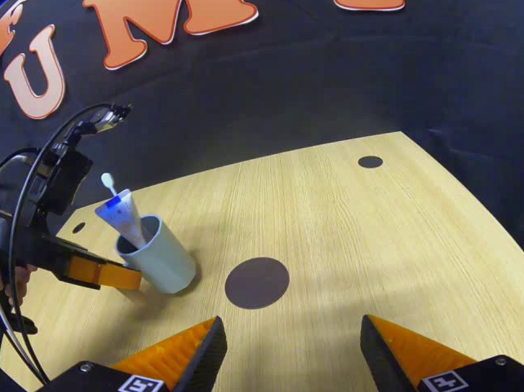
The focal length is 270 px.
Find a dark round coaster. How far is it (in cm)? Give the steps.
Pixel: (256, 283)
Edges: (227, 298), (287, 268)
Span in pixels = sqrt((287 - 227)^2 + (298 - 268)^2) = 67 px
Physical span ≈ 9.2 cm
Depth = focal length * physical span / span in pixels = 270 * 9.2 / 67 = 37.1 cm
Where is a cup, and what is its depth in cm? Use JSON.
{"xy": [164, 261], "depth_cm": 30.7}
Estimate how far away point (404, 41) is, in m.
0.38
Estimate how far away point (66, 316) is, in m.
0.39
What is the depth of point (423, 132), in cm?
56.6
